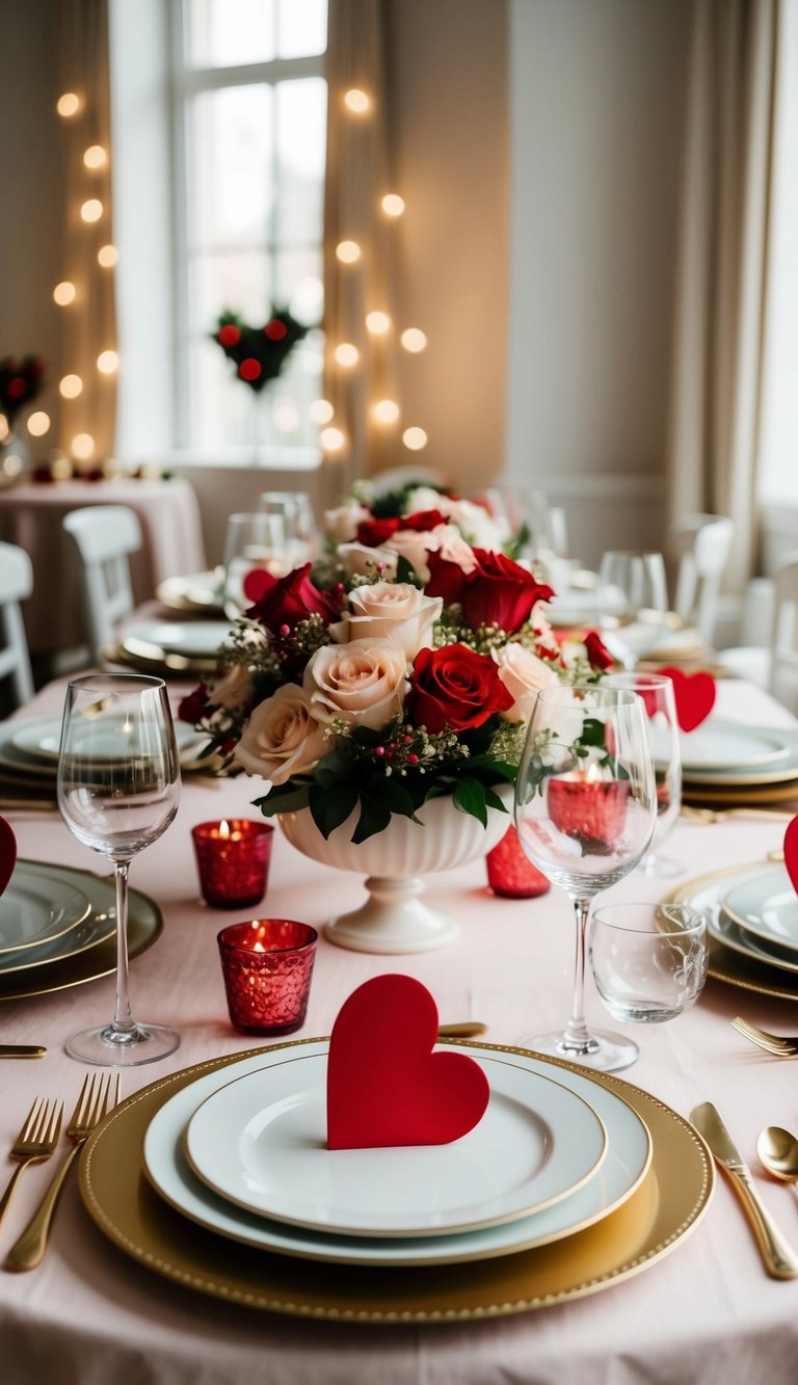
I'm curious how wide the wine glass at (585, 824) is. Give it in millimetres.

Around 84 mm.

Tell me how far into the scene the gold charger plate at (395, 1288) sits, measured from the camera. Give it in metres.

Around 1.00 m.

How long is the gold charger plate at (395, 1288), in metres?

Around 0.29 m.

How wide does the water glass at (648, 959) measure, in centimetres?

Around 7 cm.

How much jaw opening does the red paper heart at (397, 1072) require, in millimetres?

Around 93 mm.

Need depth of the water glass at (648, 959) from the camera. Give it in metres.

Around 1.28 m.

